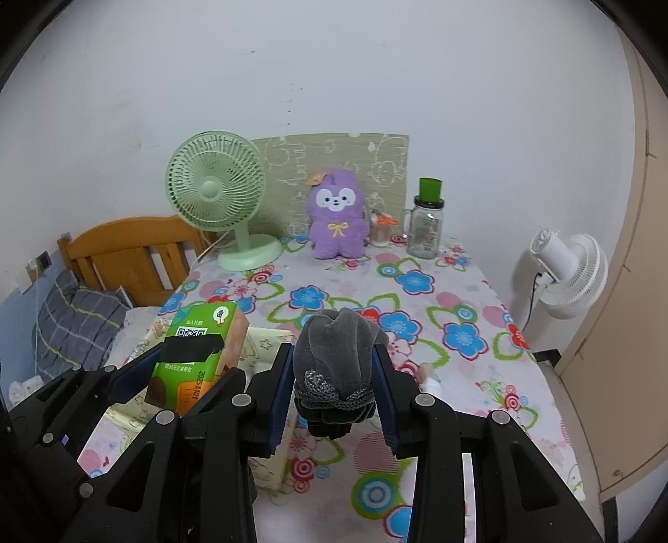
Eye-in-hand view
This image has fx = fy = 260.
- the surface at (228, 160) to the surface at (288, 215) straight line: 297 millimetres
- shallower of the surface at (321, 382) and the surface at (462, 184): The surface at (321, 382)
- distance between the surface at (393, 249) and the surface at (321, 382): 575 millimetres
